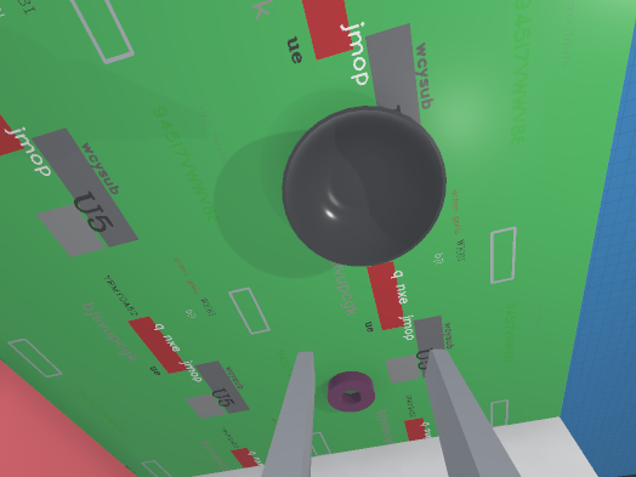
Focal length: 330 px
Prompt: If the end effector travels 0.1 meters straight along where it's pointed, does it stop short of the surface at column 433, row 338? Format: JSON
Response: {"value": true}

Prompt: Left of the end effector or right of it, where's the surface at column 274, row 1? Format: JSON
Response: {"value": "left"}

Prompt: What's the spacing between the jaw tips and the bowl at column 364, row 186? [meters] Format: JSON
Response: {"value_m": 0.253}

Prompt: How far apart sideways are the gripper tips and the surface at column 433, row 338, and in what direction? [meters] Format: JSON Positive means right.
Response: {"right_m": 0.122}

